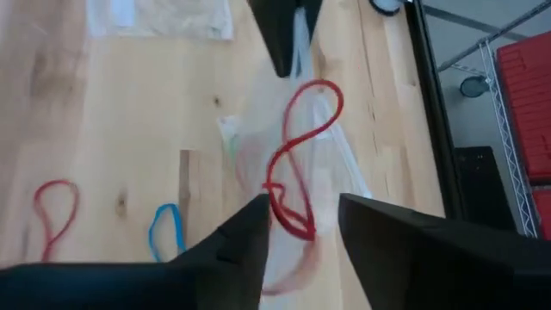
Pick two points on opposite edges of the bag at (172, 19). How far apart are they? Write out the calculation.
Physical span ≈ 15.4 cm
Edge pixels: (88, 19), (231, 19)
Span in the image = 231 − 88 = 143 px
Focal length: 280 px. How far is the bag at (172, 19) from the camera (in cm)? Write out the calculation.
Distance from the camera = focal length × physical span / span in the image = 280 × 15.4 / 143 = 30.2 cm
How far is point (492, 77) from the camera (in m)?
1.166
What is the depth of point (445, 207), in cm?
39.6
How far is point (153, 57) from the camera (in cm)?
30.2
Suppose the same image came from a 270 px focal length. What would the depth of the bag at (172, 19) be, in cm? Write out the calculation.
Distance from the camera = focal length × physical span / span in the image = 270 × 15.4 / 143 = 29.1 cm
